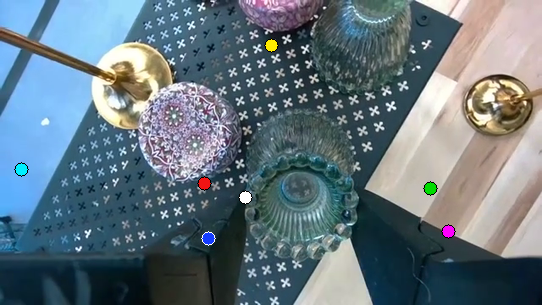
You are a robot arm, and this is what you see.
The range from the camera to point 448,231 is 30.5 cm.
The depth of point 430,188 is 30.9 cm.
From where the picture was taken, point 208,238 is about 6.5 cm away.
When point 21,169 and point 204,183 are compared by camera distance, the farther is point 21,169.
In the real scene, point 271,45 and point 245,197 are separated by 14.4 cm, point to point.
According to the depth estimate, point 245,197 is 9.3 cm from the camera.
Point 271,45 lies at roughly 20.1 cm from the camera.
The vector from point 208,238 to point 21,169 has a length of 183.3 cm.
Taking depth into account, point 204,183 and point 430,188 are 25.2 cm apart.
